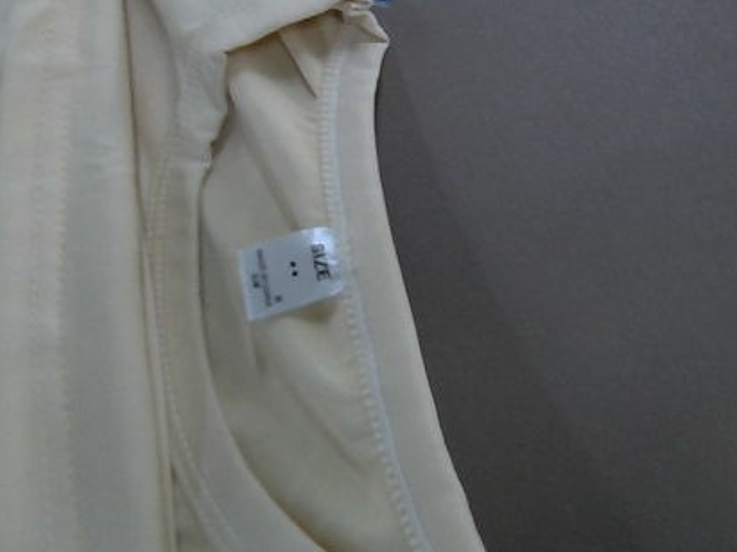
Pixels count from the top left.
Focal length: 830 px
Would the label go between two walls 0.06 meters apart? Yes
